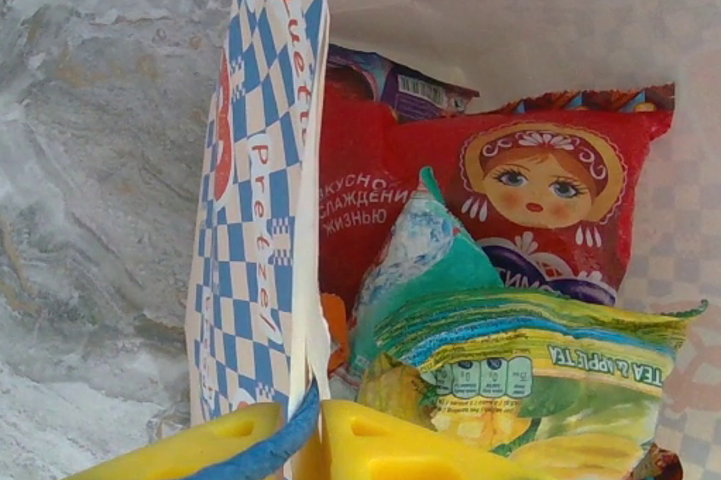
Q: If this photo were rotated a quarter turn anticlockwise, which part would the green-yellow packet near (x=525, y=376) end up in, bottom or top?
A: top
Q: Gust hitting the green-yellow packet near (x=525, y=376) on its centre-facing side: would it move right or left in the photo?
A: right
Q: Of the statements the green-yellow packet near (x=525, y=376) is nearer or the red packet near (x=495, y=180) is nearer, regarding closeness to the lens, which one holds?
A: the green-yellow packet is nearer
